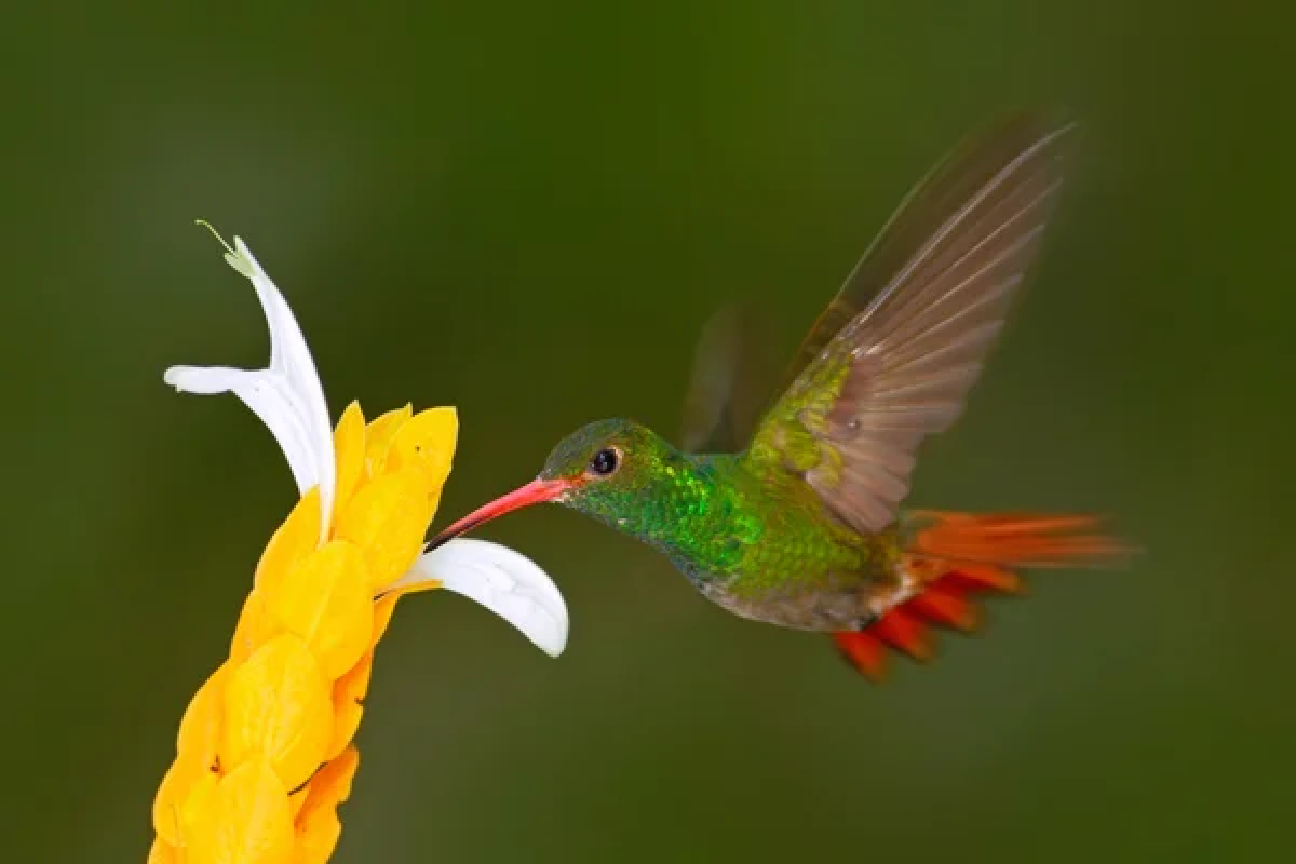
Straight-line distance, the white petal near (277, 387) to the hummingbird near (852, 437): 0.14 m.
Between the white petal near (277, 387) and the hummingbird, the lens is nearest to the white petal.
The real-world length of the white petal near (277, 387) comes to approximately 0.04 m.
